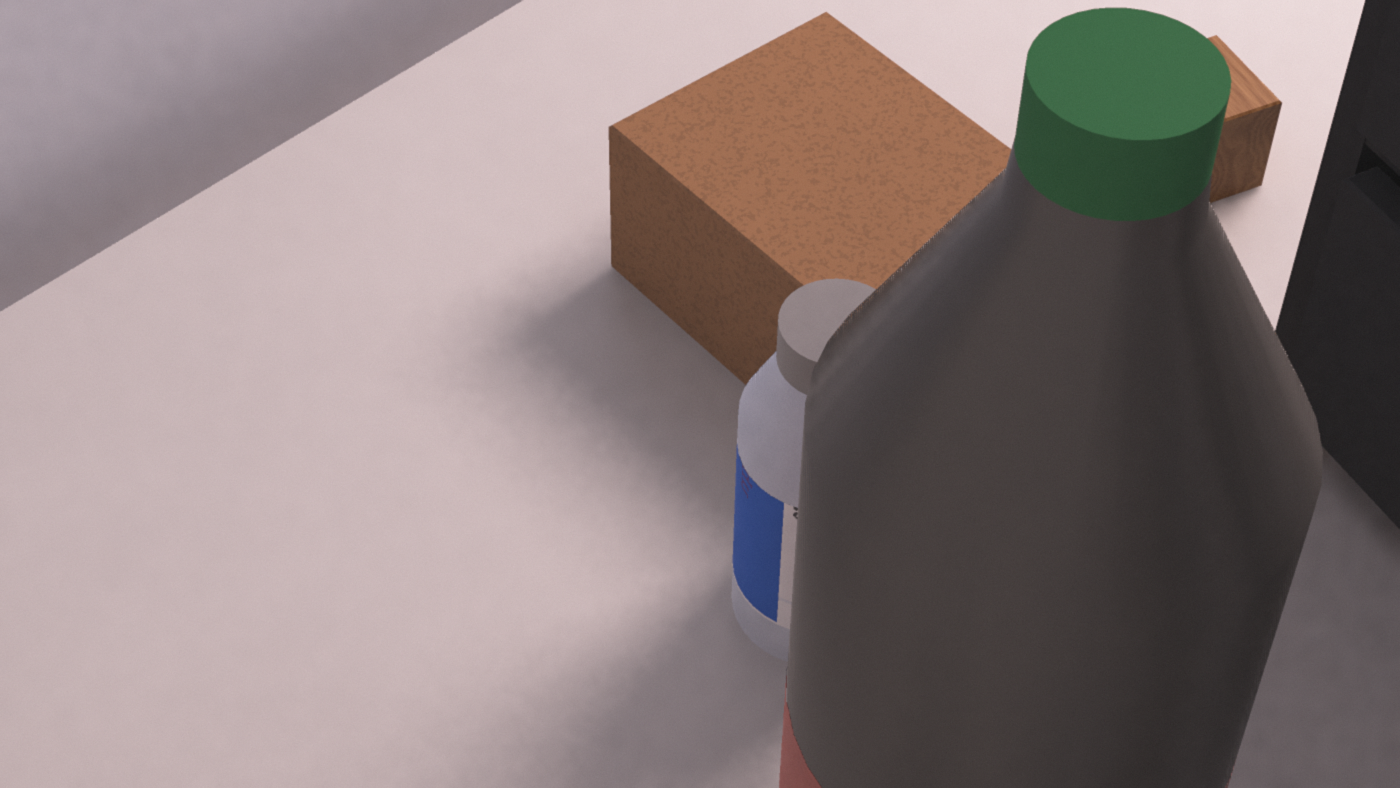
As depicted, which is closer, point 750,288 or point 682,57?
point 750,288

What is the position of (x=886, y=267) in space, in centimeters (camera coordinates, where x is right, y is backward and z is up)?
(5.3, -68.3, 3.6)

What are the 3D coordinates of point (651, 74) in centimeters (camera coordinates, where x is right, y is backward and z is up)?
(-1.7, -83.1, 11.0)

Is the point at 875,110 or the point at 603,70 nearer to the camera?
the point at 875,110

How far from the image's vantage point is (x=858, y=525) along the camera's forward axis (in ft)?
1.294

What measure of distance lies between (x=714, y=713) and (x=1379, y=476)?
0.654 ft

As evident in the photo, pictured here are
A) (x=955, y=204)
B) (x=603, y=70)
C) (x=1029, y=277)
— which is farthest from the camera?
(x=603, y=70)

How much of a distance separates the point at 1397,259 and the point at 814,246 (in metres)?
0.160

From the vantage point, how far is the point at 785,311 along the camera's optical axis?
0.599m

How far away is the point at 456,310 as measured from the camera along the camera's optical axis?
753 mm

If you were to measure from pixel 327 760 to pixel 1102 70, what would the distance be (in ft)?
1.173

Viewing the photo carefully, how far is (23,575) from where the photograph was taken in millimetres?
681

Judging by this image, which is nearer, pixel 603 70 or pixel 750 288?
pixel 750 288

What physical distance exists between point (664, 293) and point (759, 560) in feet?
0.434

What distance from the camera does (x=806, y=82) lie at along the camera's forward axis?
0.737m

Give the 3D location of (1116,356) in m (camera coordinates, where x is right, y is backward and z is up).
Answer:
(0.063, -0.367, 0.006)

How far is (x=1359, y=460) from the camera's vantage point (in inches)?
26.98

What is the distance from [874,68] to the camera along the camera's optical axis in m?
0.741

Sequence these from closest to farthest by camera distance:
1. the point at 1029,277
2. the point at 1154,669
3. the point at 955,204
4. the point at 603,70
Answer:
the point at 1029,277 → the point at 1154,669 → the point at 955,204 → the point at 603,70

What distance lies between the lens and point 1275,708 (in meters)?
0.656

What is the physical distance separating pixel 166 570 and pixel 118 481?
3.8 centimetres

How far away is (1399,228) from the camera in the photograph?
0.633 meters

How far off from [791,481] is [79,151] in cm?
30.2
